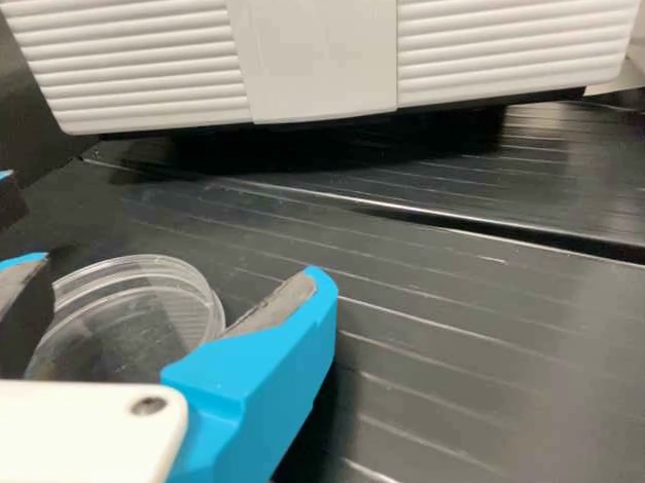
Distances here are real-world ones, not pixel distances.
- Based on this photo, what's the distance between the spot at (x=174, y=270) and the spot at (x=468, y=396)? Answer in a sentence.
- Measured in 3D, the distance from the spot at (x=174, y=270) to the spot at (x=468, y=396) is 14.8 centimetres.
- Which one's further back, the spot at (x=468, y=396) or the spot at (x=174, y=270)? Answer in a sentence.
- For the spot at (x=468, y=396) versus the spot at (x=174, y=270), the deeper object is the spot at (x=174, y=270).
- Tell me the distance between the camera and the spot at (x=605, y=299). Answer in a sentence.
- The spot at (x=605, y=299) is at a depth of 18.6 centimetres.
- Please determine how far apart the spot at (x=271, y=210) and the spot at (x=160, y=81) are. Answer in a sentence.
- distance from the spot at (x=271, y=210) to the spot at (x=160, y=81) is roughly 9.6 centimetres
